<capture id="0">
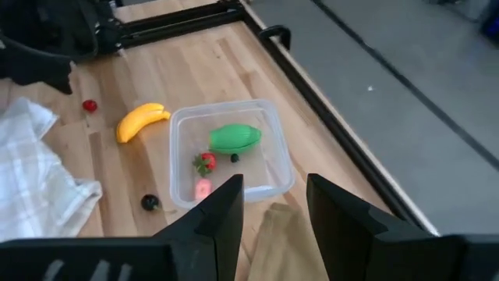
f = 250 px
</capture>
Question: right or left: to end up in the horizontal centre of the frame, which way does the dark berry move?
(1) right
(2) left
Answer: (1) right

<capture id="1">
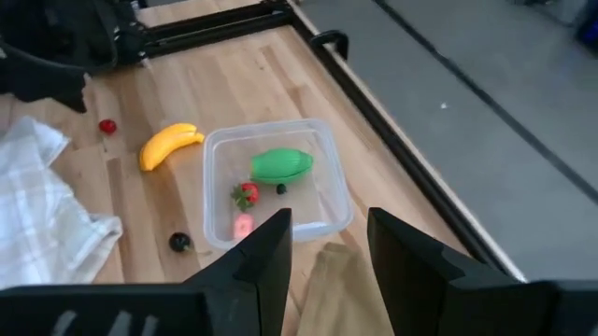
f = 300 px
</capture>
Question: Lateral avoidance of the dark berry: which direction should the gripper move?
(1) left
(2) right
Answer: (2) right

